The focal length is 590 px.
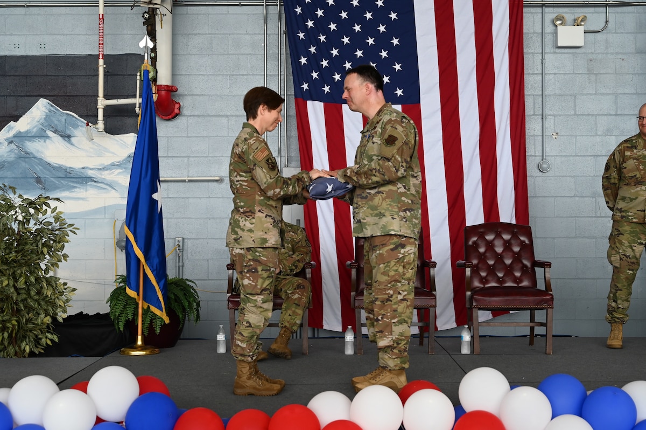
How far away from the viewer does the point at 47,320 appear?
4.10 m

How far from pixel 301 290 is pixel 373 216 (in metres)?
1.41

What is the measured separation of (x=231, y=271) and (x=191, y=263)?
1.11m

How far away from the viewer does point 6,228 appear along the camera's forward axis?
160 inches

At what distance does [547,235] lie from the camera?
5324mm

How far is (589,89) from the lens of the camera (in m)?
5.34

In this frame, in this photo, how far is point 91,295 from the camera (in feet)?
17.3

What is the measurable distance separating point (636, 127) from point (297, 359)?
370 centimetres

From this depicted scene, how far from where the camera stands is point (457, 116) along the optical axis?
5141 mm

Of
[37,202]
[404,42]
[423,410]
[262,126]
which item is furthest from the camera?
[404,42]

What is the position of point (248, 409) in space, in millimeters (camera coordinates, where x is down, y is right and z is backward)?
(690, -262, -2078)

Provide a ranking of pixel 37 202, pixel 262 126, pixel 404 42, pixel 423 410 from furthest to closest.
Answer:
pixel 404 42, pixel 37 202, pixel 262 126, pixel 423 410

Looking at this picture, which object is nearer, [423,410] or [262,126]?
[423,410]

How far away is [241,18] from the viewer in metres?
5.37

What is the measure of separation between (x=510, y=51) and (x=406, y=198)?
2832mm

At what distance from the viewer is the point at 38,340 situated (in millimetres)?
4230

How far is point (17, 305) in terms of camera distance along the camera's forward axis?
4.10 metres

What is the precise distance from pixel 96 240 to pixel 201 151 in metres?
1.23

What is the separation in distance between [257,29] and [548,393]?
13.7ft

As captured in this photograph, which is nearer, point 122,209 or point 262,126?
point 262,126

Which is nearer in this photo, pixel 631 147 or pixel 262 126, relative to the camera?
pixel 262 126

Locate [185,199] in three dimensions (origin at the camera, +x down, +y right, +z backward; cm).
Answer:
(-14, -125, -532)

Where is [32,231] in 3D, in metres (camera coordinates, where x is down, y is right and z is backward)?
(0.12, -2.07, -4.17)
